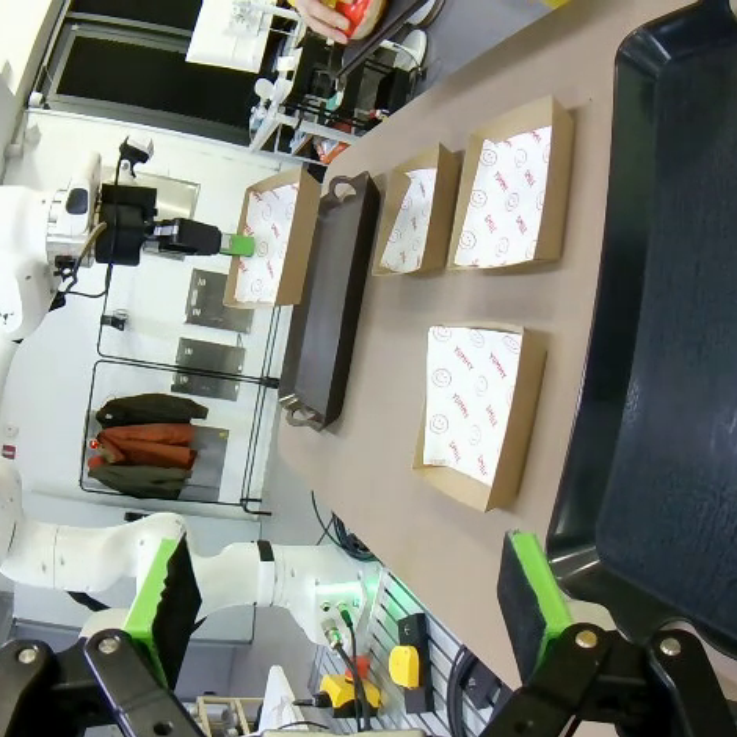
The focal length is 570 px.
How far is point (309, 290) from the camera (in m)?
1.06
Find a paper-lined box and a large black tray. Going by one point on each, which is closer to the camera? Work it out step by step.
Paper-lined box: at (281, 203), depth: about 58.6 cm
Large black tray: at (697, 502), depth: about 26.8 cm
Depths: 26.8 < 58.6
Closer to the camera: large black tray
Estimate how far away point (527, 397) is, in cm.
42.3
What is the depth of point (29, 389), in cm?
383.3
